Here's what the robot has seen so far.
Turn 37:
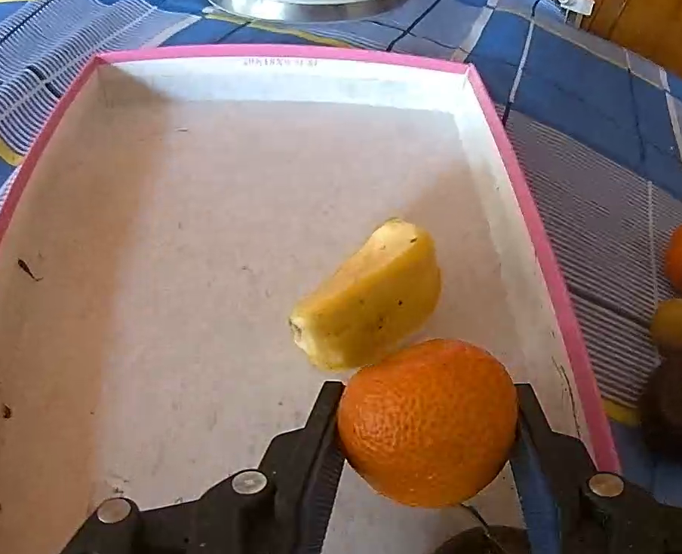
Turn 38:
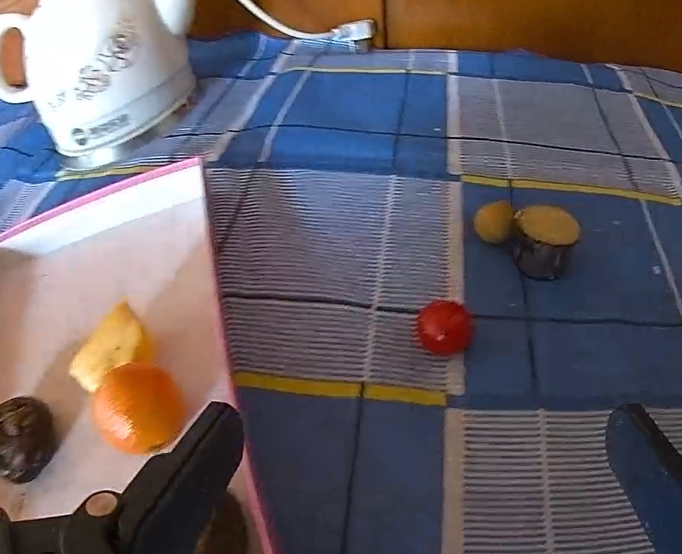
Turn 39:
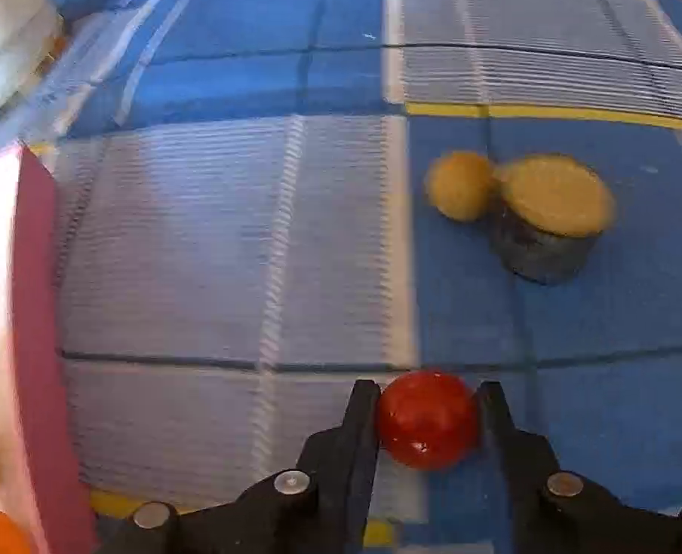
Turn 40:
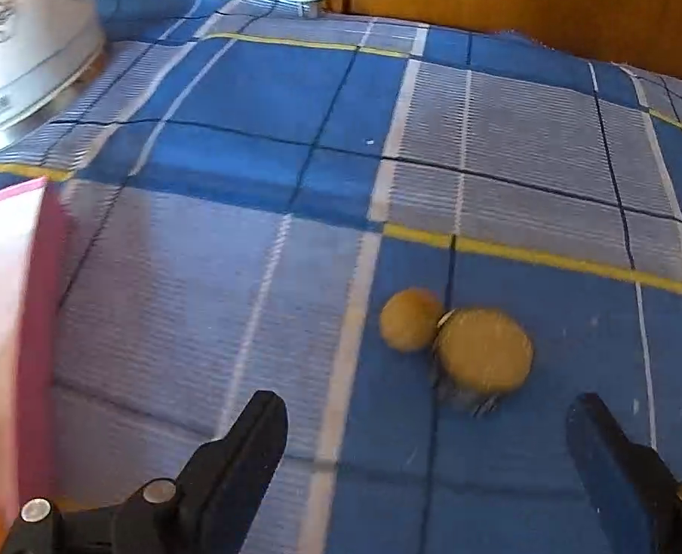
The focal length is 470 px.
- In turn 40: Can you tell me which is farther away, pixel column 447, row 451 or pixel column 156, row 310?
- pixel column 156, row 310
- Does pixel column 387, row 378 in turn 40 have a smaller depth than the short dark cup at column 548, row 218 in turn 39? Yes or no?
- no
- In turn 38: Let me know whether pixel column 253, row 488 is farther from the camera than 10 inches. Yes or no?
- no
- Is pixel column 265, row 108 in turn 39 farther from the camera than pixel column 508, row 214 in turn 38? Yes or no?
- no
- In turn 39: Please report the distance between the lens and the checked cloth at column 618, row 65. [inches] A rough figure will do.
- 7 inches
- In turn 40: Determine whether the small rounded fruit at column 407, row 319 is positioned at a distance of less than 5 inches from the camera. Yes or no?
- no
